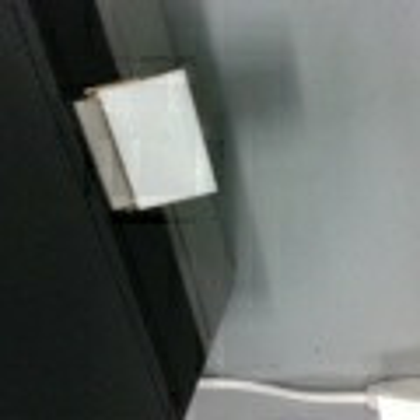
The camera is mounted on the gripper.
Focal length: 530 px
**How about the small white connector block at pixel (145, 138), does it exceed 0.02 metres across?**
yes

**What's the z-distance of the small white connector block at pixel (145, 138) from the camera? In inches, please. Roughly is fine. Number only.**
7

